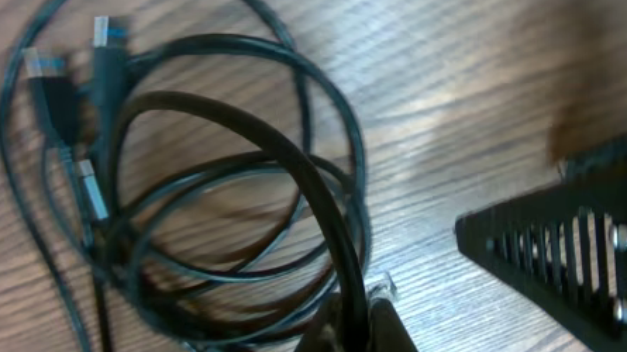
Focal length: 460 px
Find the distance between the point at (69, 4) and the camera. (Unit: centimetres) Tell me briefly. The distance between the lens and the point at (69, 4) is 21.2 centimetres.
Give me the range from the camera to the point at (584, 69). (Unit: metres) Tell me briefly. From the lens, the point at (584, 69) is about 0.226 metres away.
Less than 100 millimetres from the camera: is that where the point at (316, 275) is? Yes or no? No
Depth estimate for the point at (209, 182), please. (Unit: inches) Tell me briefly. The depth of the point at (209, 182) is 9.2 inches.
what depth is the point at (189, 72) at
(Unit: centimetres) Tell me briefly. The point at (189, 72) sits 22.1 centimetres from the camera.
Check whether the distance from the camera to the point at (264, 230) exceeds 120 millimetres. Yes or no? Yes
